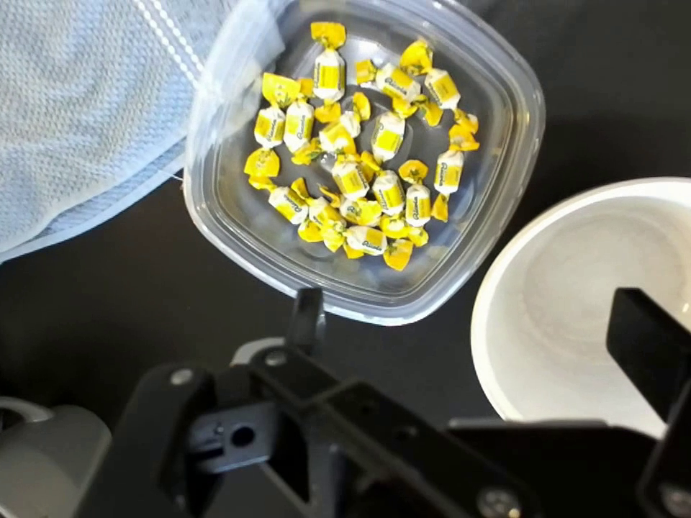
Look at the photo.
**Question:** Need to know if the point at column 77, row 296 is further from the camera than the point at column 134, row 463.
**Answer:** yes

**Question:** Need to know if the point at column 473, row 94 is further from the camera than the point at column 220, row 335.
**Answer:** no

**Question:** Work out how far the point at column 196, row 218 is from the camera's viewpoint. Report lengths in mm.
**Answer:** 297 millimeters

